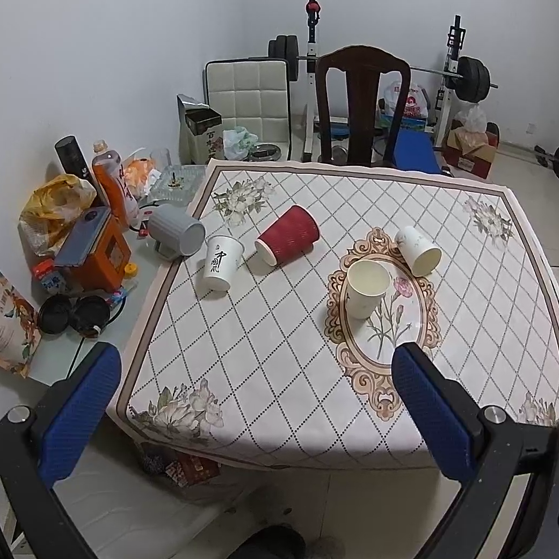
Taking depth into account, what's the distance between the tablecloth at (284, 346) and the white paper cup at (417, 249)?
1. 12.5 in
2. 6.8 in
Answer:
1.
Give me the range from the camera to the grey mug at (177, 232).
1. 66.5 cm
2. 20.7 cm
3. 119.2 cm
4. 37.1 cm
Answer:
1.
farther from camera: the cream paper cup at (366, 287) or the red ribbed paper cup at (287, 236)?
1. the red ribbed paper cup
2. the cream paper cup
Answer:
1.
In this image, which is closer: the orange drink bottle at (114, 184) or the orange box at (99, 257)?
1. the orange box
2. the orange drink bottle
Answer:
1.
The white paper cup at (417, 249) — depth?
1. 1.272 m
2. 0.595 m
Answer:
2.
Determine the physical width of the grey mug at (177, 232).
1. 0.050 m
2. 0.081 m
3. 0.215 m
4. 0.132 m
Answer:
4.
